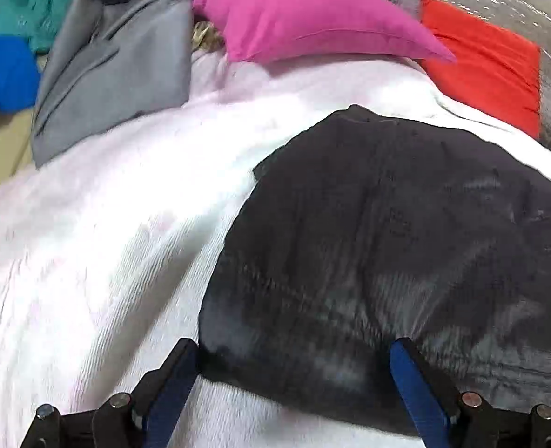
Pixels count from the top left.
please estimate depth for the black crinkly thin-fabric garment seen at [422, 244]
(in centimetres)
14.6cm
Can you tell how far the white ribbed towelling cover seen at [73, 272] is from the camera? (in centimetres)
18.2cm
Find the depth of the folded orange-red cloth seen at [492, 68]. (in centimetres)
48.8cm
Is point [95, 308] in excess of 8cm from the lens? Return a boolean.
true
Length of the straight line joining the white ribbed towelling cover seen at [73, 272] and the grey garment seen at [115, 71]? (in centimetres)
29.6cm
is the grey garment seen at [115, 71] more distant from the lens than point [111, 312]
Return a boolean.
true
